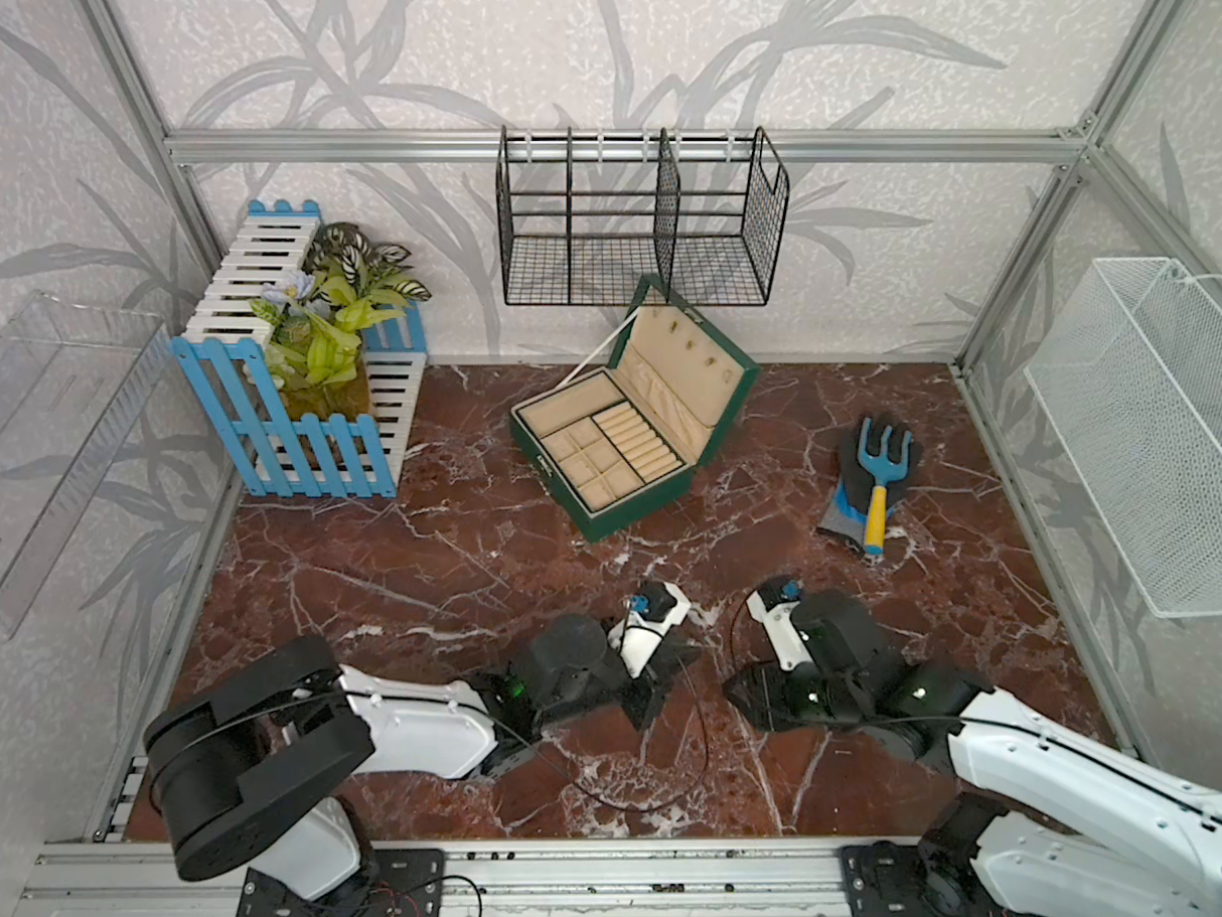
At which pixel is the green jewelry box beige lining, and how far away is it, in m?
(611, 443), 1.052 m
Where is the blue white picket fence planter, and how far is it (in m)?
(223, 351), 0.864 m
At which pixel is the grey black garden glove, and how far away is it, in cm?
(844, 522), 103.0 cm
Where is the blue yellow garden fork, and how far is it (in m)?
(883, 466), 1.073 m
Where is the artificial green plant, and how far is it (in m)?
(314, 320), 0.899 m
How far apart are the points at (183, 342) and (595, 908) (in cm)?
76.6
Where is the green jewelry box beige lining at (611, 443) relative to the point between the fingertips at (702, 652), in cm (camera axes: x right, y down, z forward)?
-8.8, -21.8, 25.5
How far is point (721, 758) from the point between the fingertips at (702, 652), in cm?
14.0
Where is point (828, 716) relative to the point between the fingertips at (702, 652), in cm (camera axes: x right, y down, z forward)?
10.4, 2.9, -9.9
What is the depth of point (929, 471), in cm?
108.9
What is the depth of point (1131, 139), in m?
0.92
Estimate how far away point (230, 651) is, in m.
0.92
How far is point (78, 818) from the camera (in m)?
0.82
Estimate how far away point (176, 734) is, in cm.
46.2
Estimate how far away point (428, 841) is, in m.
0.79
